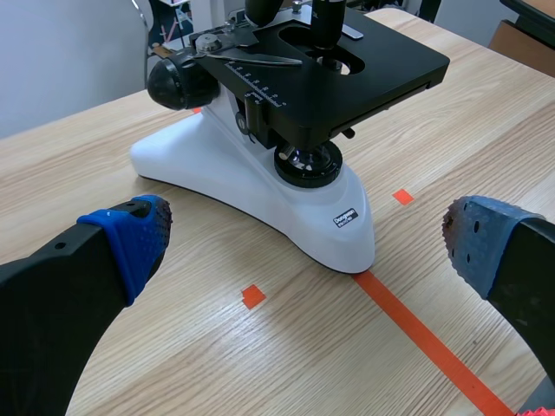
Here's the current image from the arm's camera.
Question: Compute the depth of the spot at pixel (x=62, y=109) in camera coordinates. (Unit: inches)
Answer: 46.3 inches.

Question: Which of the spot at pixel (x=151, y=53) and the spot at pixel (x=409, y=22) is the camera farther from?
Answer: The spot at pixel (x=151, y=53).

Question: Camera-to-spot at pixel (x=156, y=373) range, in inches?
Answer: 11.0 inches.

Question: camera to the spot at pixel (x=270, y=75) distance pls
(Unit: inches)
Answer: 8.9 inches.

Question: Looking at this photo, what's the depth of the spot at pixel (x=362, y=242), in inches?
Answer: 12.3 inches.

